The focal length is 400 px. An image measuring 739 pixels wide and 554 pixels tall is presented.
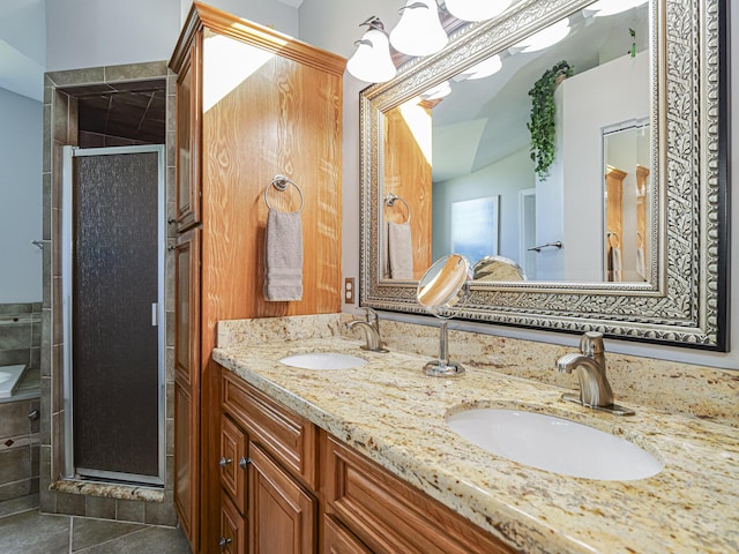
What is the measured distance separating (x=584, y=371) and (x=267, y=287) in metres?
1.19

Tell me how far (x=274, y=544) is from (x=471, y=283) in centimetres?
93

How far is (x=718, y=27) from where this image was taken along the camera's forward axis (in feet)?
2.43

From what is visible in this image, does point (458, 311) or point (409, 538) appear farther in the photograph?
point (458, 311)

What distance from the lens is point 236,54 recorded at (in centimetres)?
164

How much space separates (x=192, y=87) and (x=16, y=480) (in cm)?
222

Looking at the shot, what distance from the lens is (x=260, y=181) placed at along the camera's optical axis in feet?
5.57

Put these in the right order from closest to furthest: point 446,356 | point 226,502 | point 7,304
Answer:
point 446,356
point 226,502
point 7,304

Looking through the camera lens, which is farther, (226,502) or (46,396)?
(46,396)

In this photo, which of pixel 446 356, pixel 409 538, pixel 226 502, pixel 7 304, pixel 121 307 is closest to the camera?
pixel 409 538

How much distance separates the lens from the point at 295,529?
97 cm

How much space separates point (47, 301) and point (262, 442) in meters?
1.64

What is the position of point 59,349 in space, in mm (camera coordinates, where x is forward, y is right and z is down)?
(2072, -1593, 371)

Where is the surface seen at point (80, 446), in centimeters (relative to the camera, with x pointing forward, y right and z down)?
(215, -154, 90)

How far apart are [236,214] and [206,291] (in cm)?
33

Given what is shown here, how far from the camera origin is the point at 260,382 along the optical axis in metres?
1.14

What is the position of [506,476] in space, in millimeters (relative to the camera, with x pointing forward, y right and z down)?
(548, 186, 271)

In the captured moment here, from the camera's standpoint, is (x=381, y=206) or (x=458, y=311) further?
(x=381, y=206)

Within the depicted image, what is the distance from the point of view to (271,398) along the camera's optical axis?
111 centimetres

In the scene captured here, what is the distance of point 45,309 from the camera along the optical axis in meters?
2.05

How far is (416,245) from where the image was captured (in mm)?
1534

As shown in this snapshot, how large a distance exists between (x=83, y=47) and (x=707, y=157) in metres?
2.64

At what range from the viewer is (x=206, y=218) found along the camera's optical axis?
156 centimetres
